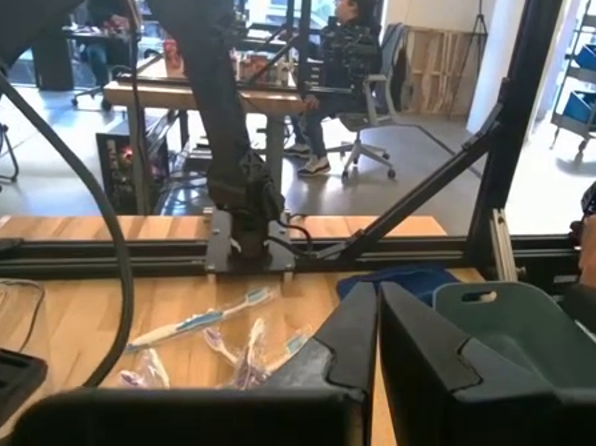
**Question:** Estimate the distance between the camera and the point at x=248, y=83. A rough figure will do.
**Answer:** Approximately 6 feet

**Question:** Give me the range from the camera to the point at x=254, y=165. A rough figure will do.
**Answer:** Approximately 2 feet

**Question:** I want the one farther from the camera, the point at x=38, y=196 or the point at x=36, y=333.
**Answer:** The point at x=38, y=196

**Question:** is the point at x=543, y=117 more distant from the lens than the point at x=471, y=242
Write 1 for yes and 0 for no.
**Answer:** 1

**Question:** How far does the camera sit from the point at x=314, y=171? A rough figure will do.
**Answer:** Approximately 11 feet

